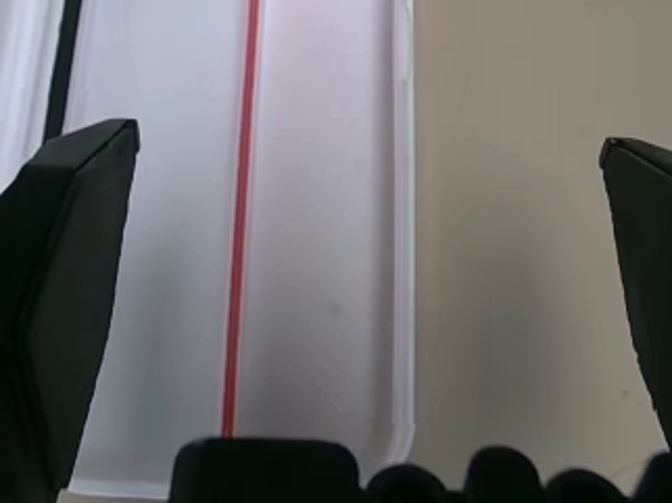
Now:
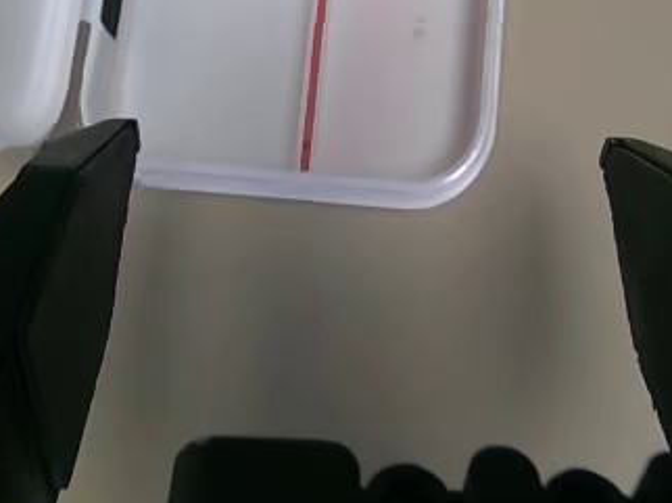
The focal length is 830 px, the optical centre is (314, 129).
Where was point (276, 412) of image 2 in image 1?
out of view
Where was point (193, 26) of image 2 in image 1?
hidden
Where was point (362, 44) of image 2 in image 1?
[279, 321]
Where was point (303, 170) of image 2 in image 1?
hidden
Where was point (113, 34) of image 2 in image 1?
hidden
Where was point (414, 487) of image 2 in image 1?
on the gripper
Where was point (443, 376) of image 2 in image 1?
out of view
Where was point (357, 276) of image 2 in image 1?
out of view
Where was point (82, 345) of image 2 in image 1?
on the gripper
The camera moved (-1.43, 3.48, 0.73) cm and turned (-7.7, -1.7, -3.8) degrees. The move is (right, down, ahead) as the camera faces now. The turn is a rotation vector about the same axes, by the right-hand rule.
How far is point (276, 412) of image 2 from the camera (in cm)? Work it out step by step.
Same point in image 1: out of view, so can't triangulate
Depth ≈ 16.2 cm
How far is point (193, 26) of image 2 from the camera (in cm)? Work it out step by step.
Same point in image 1: hidden, so can't triangulate
Depth ≈ 17.8 cm
